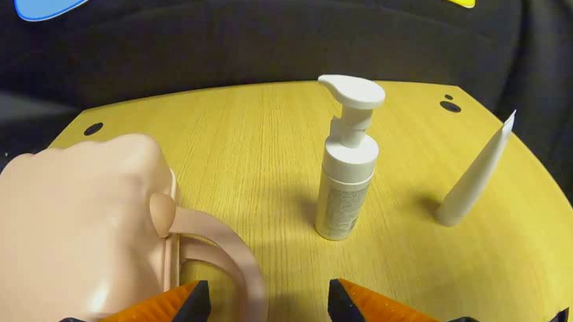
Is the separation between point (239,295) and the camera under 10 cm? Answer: no
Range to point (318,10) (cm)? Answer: The depth is 42.3 cm.
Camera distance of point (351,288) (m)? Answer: The camera is 0.126 m from point (351,288).
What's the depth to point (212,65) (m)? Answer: Approximately 0.500 m.
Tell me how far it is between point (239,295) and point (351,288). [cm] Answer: Looks like 13.0 cm.
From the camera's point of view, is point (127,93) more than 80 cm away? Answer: no
